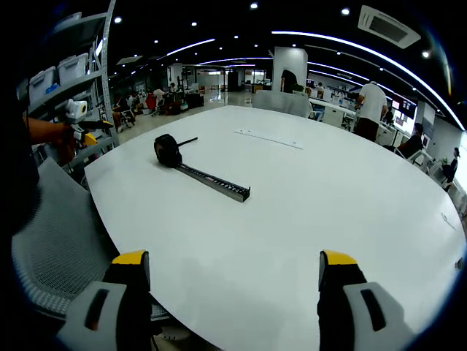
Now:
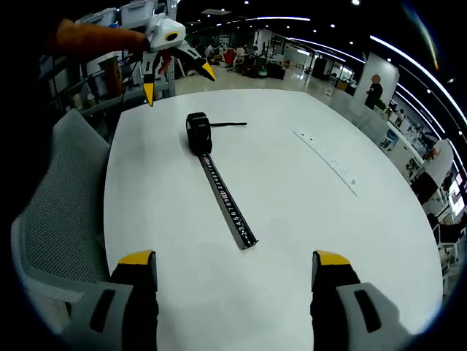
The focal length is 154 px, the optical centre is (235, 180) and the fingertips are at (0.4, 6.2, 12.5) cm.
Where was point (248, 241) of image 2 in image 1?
[245, 193]
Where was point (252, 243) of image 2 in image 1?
[248, 193]
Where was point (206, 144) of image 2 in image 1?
[177, 157]
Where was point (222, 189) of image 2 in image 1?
[206, 176]
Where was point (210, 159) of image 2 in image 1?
[185, 165]
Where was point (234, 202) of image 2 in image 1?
[219, 178]
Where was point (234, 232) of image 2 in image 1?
[231, 194]
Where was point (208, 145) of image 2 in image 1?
[178, 157]
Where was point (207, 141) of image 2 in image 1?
[177, 154]
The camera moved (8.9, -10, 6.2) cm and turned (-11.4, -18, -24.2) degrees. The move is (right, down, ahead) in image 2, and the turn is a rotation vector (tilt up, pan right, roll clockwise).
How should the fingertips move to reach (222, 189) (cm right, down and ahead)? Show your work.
Match in image 1: (206, 176)
Lens distortion: small
With the camera's turn undone = (206, 176) rotated by (11.4, 18, 24.2) degrees = (264, 144)
Parallax in y = 144 − 189 = -45 px
Pixels from centre = 144 − 180 = -36 px
Depth = (focal length × move down − pixels from centre × move ahead) / parallax = (154 × (-10) − (-36) × 6.2) / (-45) = (-1540 − (-223.2)) / (-45) = -1316.8 / (-45) = 29.3 cm
Right of the camera = (x − centre x) × depth / focal length = (222 − 235) × 29.3 / 154 = -2.5 cm
Down from the camera = (y − centre y) × depth / focal length = (189 − 180) × 29.3 / 154 = 1.7 cm
Offset = (right, down, depth) − fingertips = (-2.5, 1.7, 29.3) − (0.4, 6.2, 12.5) = (-2.9, -4.5, 16.8) cm
Would the fingertips close on that exact spot? no
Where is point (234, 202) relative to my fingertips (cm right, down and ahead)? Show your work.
Match in image 1: (219, 178)
Lens distortion: small
With the camera's turn undone = (219, 178) rotated by (11.4, 18, 24.2) degrees = (276, 151)
Parallax in y = 151 − 202 = -51 px
Pixels from centre = 151 − 180 = -29 px
Depth = (focal length × move down − pixels from centre × move ahead) / parallax = (154 × (-10) − (-29) × 6.2) / (-51) = (-1540 − (-179.8)) / (-51) = -1360.2 / (-51) = 26.7 cm
Right of the camera = (x − centre x) × depth / focal length = (234 − 235) × 26.7 / 154 = -0.2 cm
Down from the camera = (y − centre y) × depth / focal length = (202 − 180) × 26.7 / 154 = 3.8 cm
Offset = (right, down, depth) − fingertips = (-0.2, 3.8, 26.7) − (0.4, 6.2, 12.5) = (-0.6, -2.4, 14.2) cm
Would the fingertips close on that exact spot? no
